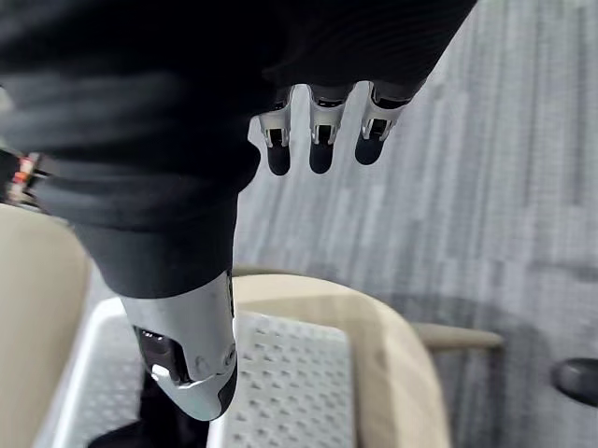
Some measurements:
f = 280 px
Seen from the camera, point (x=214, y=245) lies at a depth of 7.0 cm.
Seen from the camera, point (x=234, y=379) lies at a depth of 10.1 cm.
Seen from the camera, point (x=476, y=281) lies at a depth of 52.8 cm.
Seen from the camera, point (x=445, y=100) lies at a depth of 65.7 cm.
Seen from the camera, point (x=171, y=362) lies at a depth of 8.0 cm.
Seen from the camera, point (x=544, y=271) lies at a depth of 47.3 cm.
